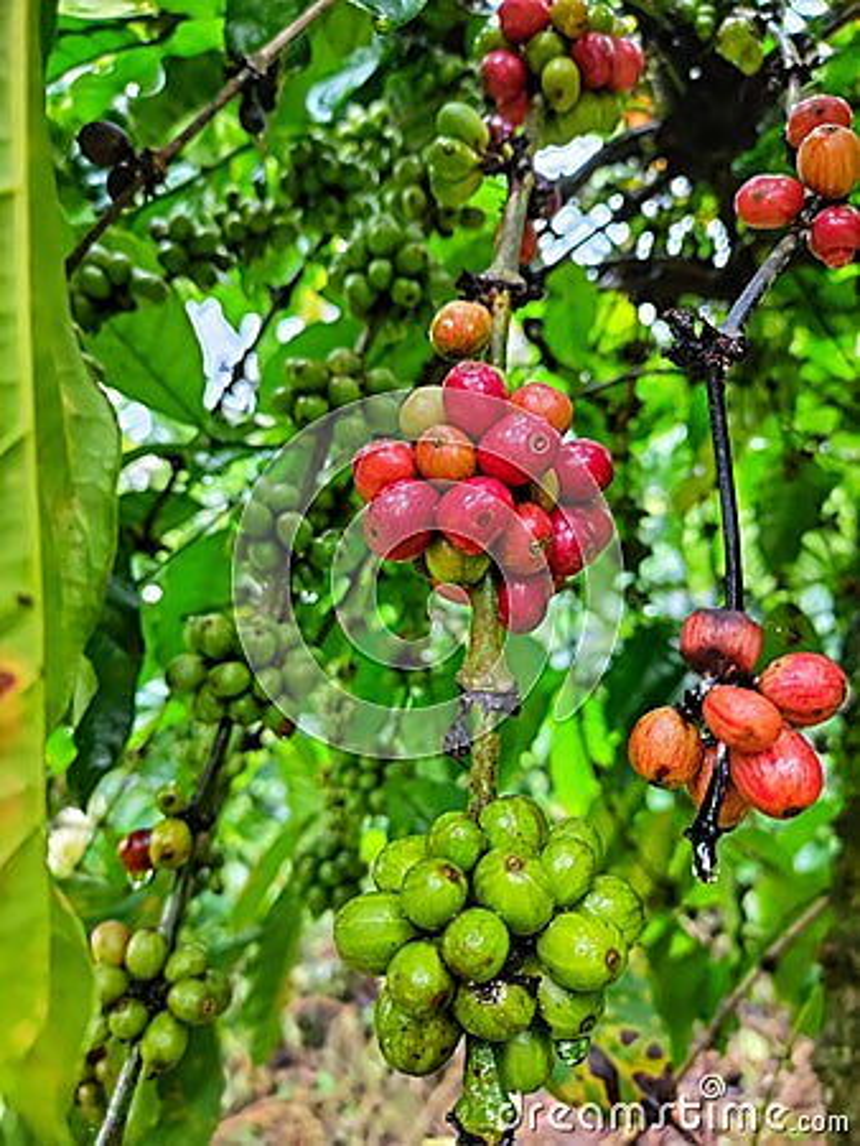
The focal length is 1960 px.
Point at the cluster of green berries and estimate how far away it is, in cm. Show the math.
Location: (492, 940)
Edge pixels: (382, 986), (624, 882)
Size in the image = √((624 - 382)² + (986 - 882)²) = 263 px
Real size ≈ 4.0 cm
Distance from the camera = focal length × real size / size in the image = 1960 × 4.0 / 263 = 29.8 cm
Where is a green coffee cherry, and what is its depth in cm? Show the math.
Location: (581, 951)
Edge pixels: (540, 935), (624, 966)
Size in the image = √((624 - 540)² + (966 - 935)²) = 90 px
Real size ≈ 1.3 cm
Distance from the camera = focal length × real size / size in the image = 1960 × 1.3 / 90 = 28.3 cm
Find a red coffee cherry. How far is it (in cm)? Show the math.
Location: (779, 775)
Edge pixels: (734, 780), (823, 772)
Size in the image = √((823 - 734)² + (780 - 772)²) = 89 px
Real size ≈ 1.4 cm
Distance from the camera = focal length × real size / size in the image = 1960 × 1.4 / 89 = 30.8 cm
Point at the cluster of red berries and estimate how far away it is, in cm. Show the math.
Location: (487, 480)
Edge pixels: (433, 319), (545, 612)
Size in the image = √((545 - 433)² + (612 - 319)²) = 314 px
Real size ≈ 5.2 cm
Distance from the camera = focal length × real size / size in the image = 1960 × 5.2 / 314 = 32.5 cm
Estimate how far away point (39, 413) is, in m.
0.259
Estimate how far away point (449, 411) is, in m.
0.329
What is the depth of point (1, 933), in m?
0.240
